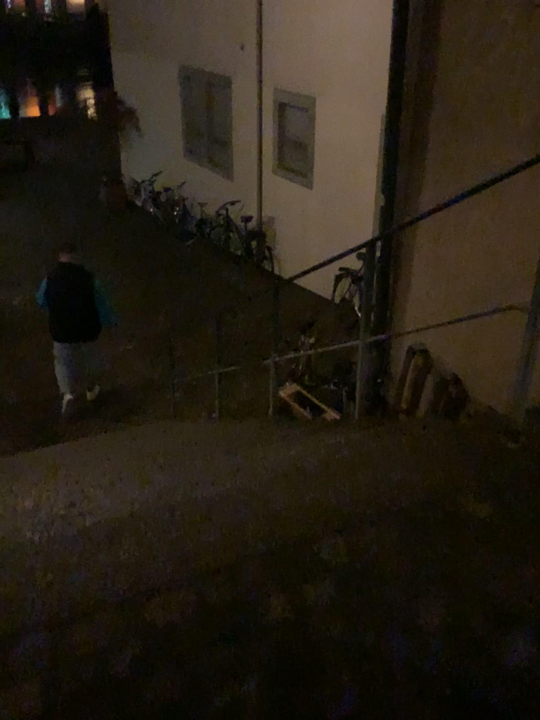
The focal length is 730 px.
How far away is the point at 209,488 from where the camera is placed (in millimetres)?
2159

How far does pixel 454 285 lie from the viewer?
462cm

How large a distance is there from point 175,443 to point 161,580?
198cm

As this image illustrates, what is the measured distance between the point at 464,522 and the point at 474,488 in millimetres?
174

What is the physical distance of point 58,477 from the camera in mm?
3699

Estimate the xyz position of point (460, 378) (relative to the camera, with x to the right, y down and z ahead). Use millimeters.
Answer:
(1250, 119, 4733)

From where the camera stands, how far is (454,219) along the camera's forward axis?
448 cm

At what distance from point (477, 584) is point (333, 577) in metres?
0.35

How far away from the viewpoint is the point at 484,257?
14.1ft

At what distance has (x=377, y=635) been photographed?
1.59m

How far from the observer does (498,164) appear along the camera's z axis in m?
4.01

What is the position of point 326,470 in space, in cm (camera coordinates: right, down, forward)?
(18, 35, 227)

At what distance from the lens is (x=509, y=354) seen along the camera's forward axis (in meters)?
4.24

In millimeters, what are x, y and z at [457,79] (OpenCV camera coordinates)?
(1089, -1634, 4179)

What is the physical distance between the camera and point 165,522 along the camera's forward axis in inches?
75.9

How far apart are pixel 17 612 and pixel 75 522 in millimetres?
338
